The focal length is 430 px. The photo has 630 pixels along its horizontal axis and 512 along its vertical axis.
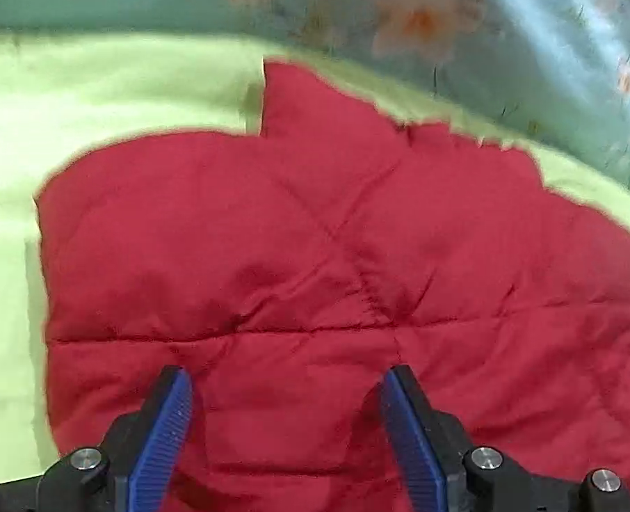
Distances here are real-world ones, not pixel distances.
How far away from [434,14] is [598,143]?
0.310 meters

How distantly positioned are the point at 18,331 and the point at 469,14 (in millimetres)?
411

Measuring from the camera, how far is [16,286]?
184 millimetres

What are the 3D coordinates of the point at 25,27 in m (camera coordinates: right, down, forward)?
(-0.242, -0.198, 0.266)

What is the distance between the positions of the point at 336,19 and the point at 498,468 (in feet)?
1.158

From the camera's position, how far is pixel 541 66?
368mm

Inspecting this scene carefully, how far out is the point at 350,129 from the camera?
27.1cm

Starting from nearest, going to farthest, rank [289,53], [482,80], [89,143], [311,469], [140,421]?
[140,421] < [311,469] < [89,143] < [289,53] < [482,80]

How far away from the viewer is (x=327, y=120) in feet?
0.886

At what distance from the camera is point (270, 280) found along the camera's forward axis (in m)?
0.137

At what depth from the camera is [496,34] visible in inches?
13.35

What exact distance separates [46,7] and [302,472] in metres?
0.375

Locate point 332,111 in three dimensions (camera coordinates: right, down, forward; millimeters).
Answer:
(12, -96, 276)

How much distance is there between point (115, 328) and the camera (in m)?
0.122

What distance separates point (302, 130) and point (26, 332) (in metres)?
0.197

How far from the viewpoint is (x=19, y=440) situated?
0.465 ft

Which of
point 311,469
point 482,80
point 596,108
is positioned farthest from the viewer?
point 596,108

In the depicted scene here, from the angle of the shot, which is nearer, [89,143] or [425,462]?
[425,462]

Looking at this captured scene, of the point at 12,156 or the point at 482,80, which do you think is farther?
the point at 482,80

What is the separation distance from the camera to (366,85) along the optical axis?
366 mm

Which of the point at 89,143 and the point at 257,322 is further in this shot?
the point at 89,143

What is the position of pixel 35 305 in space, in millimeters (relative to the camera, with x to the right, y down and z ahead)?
(-141, 25, 184)

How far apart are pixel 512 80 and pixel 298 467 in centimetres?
41.8
